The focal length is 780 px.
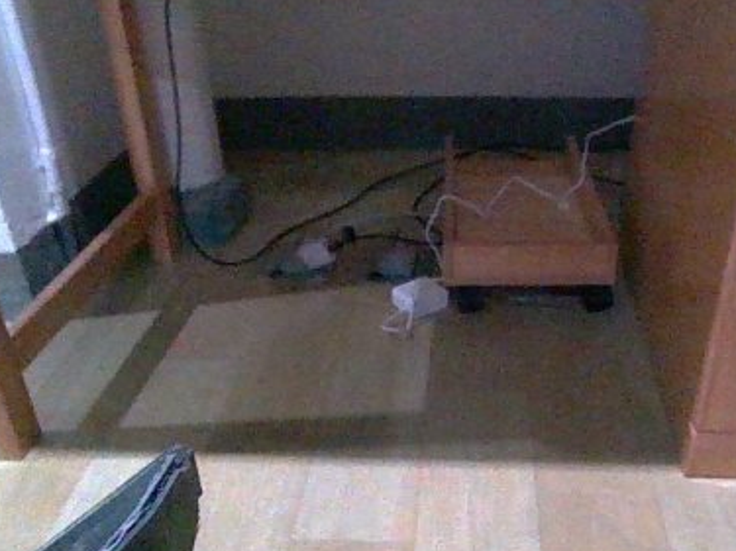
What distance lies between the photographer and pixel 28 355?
0.970 meters

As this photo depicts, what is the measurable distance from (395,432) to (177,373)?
32.3 cm

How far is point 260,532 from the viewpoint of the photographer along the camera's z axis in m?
0.810

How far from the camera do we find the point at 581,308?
115.3cm

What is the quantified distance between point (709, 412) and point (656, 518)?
0.125 m

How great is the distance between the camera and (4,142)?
1139mm

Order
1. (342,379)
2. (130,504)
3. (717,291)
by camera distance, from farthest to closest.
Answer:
(342,379)
(717,291)
(130,504)

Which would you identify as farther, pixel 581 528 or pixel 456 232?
pixel 456 232

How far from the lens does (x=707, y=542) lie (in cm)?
74.7

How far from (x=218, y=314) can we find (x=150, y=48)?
1.395 ft

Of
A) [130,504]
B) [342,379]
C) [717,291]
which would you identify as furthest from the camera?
[342,379]

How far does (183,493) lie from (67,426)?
967 mm

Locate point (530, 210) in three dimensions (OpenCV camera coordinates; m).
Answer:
(0.278, -0.110, 1.314)

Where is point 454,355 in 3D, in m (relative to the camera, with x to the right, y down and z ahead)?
(0.120, 0.110, 1.062)

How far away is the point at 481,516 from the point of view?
31.64 inches

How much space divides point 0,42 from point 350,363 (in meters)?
0.644

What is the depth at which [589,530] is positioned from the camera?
30.50 inches

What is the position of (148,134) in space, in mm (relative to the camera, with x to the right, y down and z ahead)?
(-337, -218, 1257)

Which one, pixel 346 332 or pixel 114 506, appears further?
pixel 346 332

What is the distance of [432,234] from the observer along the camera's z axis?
141.4 cm

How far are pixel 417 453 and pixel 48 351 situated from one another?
0.567m

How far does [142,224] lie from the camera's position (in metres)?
1.285

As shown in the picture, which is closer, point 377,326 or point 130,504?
point 130,504
